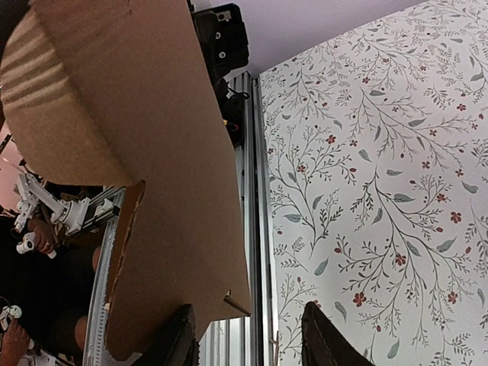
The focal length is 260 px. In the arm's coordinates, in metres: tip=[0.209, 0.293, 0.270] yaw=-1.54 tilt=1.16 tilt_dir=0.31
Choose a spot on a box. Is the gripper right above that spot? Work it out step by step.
Box: pixel (156, 146)
Where the gripper would land: (361, 328)
Error right in the picture: about 0.007 m (measured parallel to the ground, though from here the point appears left of the landing spot)
Error up in the picture: about 0.039 m
Picture right, in the arm's axes = (cos(yaw), sin(yaw)) = (cos(-1.54), sin(-1.54)) = (0.031, -1.000)
Picture up, in the arm's axes = (-sin(yaw), cos(yaw)) = (1.000, 0.031)
Move = error right * picture right + error up * picture up = 0.007 * (0.031, -1.000) + 0.039 * (1.000, 0.031) = (0.039, -0.006) m
New position = tip + move = (0.209, 0.293) + (0.039, -0.006) = (0.248, 0.287) m
Distance to move = sqrt(0.039^2 + (-0.006)^2) = 0.039 m
Lined up (within 0.02 m)? 0.039 >= 0.02, so no
